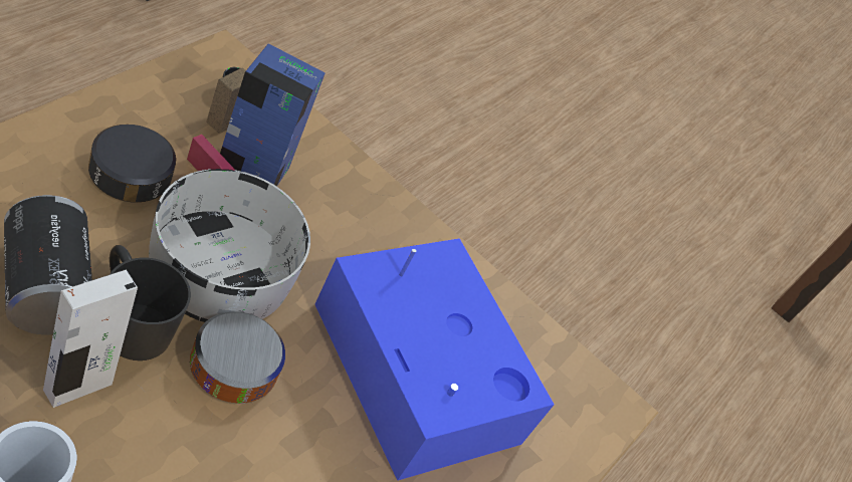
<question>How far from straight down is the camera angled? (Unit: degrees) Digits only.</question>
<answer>46</answer>
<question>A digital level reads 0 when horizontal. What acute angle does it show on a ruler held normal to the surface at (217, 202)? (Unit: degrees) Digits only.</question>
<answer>5</answer>
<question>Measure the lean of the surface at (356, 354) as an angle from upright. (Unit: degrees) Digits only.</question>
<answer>0</answer>
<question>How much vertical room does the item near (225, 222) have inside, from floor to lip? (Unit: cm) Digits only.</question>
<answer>6</answer>
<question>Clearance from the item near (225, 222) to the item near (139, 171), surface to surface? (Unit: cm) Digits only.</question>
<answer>3</answer>
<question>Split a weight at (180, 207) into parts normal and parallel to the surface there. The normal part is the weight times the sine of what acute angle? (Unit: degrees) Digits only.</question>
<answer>5</answer>
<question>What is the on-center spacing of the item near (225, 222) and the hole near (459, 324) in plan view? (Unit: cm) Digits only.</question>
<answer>24</answer>
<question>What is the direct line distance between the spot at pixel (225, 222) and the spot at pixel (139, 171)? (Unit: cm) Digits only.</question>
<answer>10</answer>
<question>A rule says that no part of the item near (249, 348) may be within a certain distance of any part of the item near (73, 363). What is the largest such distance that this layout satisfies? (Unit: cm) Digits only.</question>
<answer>7</answer>
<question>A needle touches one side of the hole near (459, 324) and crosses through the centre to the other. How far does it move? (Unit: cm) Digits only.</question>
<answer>3</answer>
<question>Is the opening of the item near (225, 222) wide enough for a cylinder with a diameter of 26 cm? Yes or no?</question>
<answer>No</answer>
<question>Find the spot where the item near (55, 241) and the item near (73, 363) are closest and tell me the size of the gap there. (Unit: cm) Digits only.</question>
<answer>4</answer>
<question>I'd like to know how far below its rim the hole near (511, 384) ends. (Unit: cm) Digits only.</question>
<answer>1</answer>
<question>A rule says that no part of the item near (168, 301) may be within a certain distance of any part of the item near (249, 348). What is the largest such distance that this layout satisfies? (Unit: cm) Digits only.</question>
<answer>2</answer>
